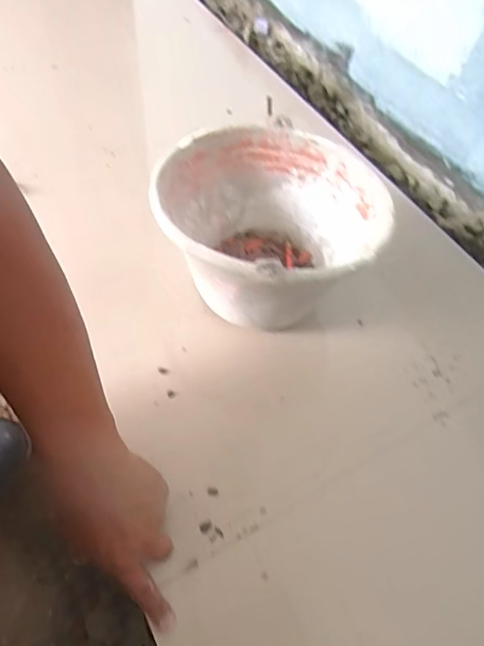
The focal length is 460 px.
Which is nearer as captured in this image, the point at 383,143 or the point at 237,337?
the point at 237,337

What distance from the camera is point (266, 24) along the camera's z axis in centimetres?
107.4

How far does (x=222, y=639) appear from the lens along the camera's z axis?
0.412 metres

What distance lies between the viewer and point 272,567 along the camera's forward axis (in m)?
0.438

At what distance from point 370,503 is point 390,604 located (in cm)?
9.0

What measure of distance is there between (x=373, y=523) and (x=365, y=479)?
4.4 cm

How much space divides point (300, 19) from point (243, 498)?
996mm

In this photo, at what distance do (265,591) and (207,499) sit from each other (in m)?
0.098

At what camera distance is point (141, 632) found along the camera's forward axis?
1.326ft

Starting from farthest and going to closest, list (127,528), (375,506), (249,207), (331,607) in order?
1. (249,207)
2. (375,506)
3. (331,607)
4. (127,528)

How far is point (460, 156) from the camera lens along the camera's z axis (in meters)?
0.764

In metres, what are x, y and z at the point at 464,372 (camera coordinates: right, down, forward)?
(0.281, 0.063, 0.581)

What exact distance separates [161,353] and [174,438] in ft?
0.356

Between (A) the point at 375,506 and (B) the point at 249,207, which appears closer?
(A) the point at 375,506

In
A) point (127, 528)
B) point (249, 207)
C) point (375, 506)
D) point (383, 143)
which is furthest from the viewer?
point (383, 143)

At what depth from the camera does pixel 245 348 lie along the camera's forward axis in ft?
1.850

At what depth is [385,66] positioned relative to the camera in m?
0.815

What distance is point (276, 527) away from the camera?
0.457 meters

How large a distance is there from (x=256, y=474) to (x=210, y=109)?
37.67 inches

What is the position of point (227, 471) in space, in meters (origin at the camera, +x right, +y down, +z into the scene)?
(-0.016, 0.156, 0.486)

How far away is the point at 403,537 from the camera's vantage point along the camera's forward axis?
1.589 ft

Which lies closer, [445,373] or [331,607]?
[331,607]

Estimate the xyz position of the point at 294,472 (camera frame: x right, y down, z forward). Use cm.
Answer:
(5.5, 15.9, 48.9)
